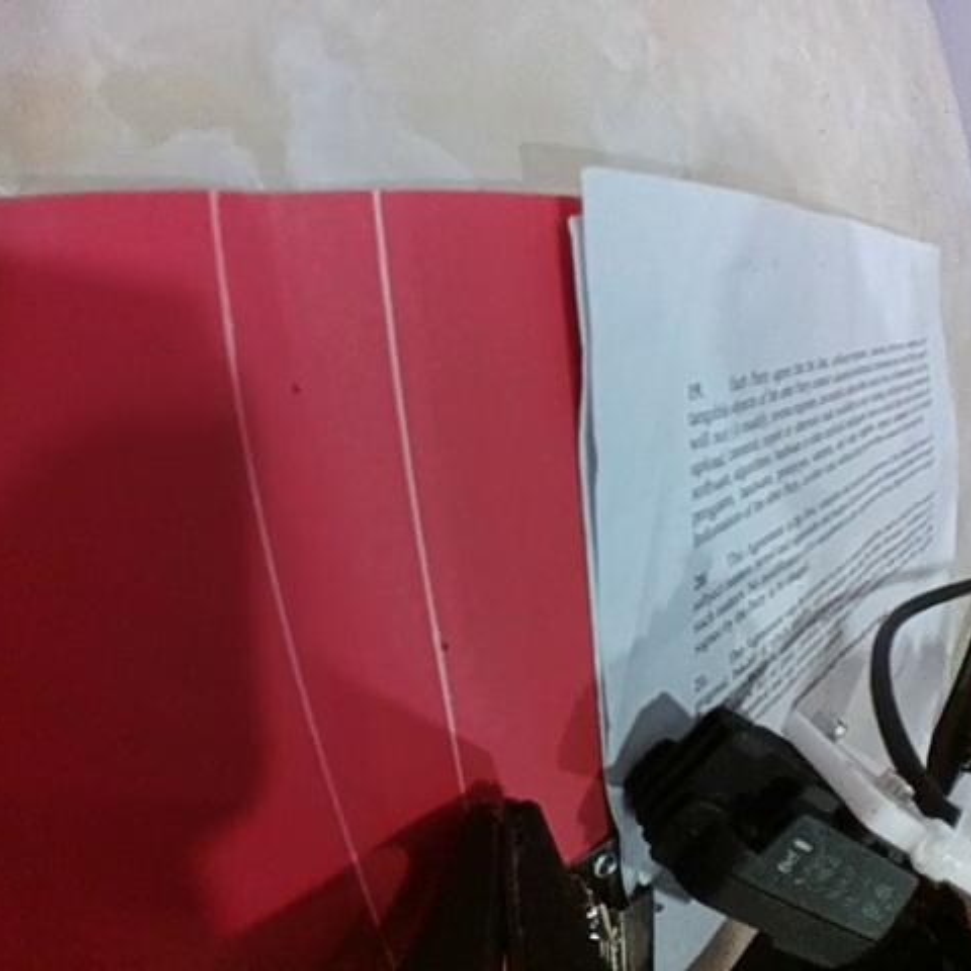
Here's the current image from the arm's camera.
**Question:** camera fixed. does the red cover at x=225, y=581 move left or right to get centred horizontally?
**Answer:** Right

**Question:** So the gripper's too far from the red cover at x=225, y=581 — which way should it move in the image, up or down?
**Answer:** Up

